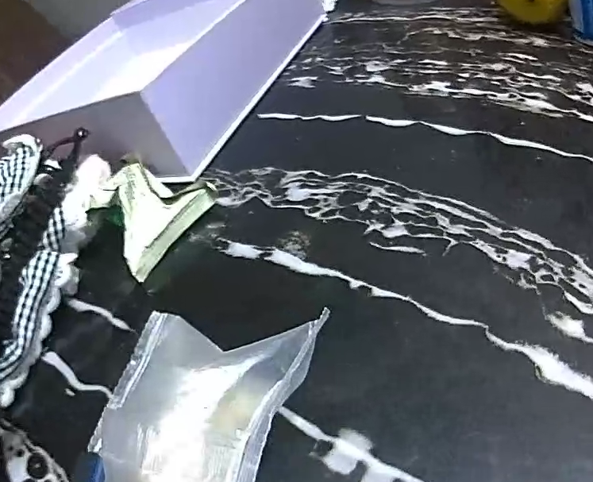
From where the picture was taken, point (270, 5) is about 309 mm away.
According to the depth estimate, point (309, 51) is 339 mm from the camera.
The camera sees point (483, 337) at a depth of 140 mm.
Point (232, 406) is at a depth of 121 mm.
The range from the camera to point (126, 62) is 468 mm.
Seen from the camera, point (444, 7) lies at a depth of 335 mm.
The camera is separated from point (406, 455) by 120 mm.
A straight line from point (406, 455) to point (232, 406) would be 49 mm long.
